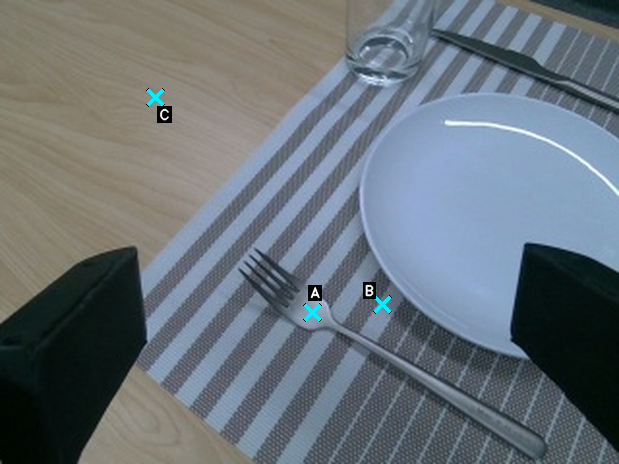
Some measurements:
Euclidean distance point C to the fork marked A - 23.1 cm.
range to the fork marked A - 26.1 cm.
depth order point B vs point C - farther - Point C.
